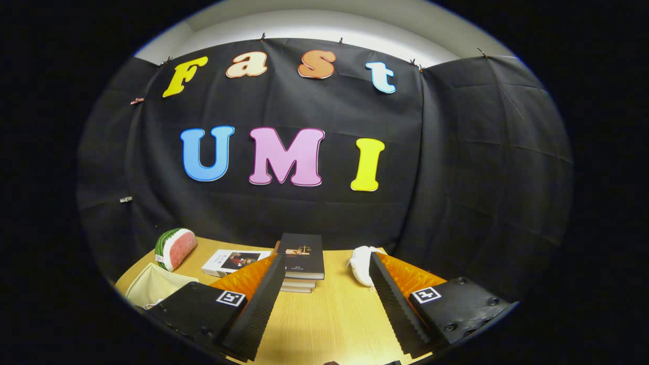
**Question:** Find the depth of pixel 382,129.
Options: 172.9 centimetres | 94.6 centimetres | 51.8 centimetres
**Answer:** 94.6 centimetres

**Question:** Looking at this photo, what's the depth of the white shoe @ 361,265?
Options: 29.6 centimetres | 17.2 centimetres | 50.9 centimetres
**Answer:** 50.9 centimetres

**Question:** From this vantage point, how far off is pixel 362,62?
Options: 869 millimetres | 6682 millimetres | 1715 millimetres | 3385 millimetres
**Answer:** 869 millimetres

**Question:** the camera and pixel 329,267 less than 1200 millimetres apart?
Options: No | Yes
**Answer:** Yes

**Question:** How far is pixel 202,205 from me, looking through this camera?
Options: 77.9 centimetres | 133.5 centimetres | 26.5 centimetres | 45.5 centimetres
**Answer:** 77.9 centimetres

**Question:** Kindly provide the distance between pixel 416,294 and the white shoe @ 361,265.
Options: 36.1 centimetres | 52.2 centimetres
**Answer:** 52.2 centimetres

